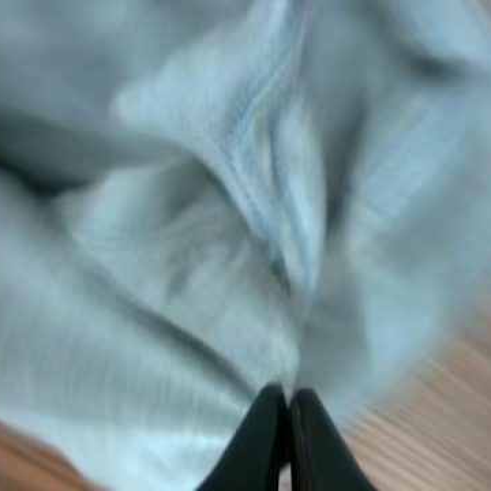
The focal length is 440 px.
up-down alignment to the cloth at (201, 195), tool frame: up by 2.5 cm
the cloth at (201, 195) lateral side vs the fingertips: left
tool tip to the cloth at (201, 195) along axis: 6.8 cm
